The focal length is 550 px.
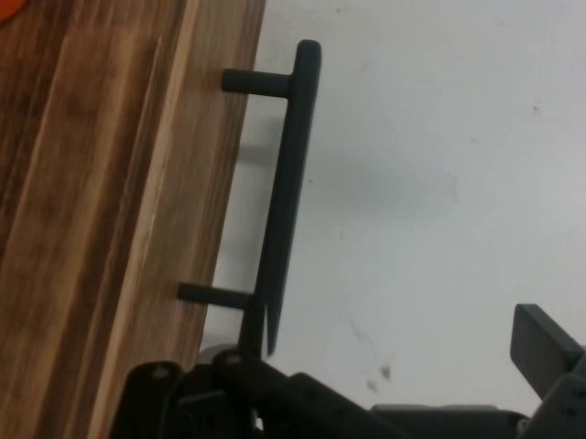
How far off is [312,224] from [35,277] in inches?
6.81

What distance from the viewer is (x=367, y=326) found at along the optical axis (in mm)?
336

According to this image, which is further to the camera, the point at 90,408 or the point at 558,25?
the point at 558,25

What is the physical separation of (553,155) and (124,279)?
26.4 cm

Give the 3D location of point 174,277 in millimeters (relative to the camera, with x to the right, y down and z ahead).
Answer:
(-61, 30, 285)

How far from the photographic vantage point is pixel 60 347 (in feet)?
0.746

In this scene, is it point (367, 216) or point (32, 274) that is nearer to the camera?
point (32, 274)

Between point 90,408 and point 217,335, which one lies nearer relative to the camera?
point 90,408

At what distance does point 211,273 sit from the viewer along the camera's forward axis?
35.5 centimetres

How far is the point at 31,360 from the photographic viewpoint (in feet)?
0.747

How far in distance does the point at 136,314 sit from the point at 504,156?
0.788 feet

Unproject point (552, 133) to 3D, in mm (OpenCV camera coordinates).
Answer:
(161, -53, 348)

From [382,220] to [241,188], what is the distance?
97 millimetres

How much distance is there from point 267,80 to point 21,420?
20.2 centimetres

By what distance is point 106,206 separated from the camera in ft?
0.790

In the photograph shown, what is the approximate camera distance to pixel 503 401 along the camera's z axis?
0.314 m

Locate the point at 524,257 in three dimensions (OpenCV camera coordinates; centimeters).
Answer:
(13.7, 2.3, 33.1)

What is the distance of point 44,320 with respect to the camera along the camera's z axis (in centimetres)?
23.1

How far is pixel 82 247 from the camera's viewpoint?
9.33 inches

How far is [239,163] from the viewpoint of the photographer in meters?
0.378

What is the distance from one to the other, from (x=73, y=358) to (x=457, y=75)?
0.286 metres
